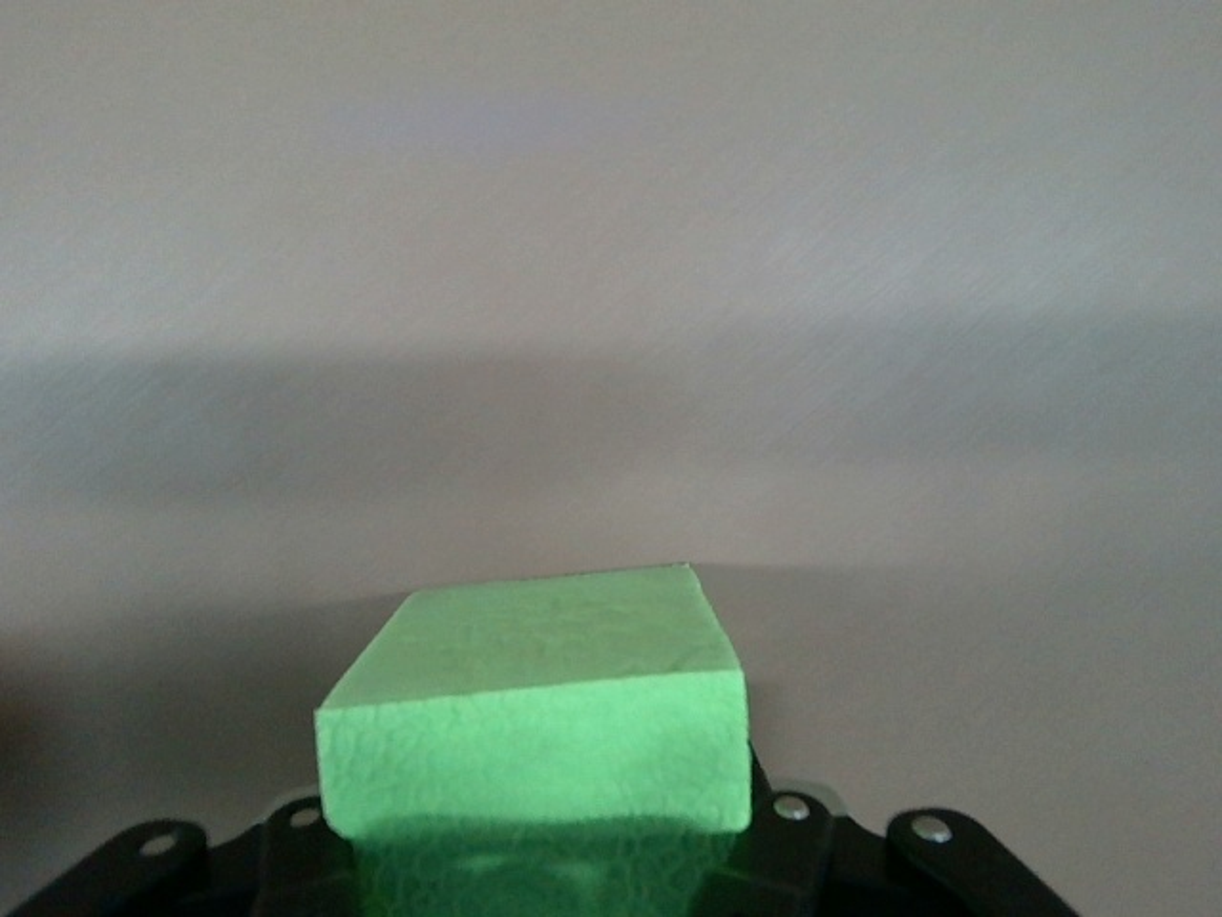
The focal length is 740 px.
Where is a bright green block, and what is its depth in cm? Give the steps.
Position in the image: (569, 698)
Endpoints: (321, 708), (744, 697)
Apparent size = sqrt((744 - 321)^2 + (708 - 697)^2) = 423 px
Physical size: about 5.9 cm
Distance from the camera = focal length * physical size / apparent size = 740 * 5.9 / 423 = 10.3 cm
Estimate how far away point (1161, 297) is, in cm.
15.7
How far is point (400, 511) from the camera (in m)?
0.160
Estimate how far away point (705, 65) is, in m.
0.148
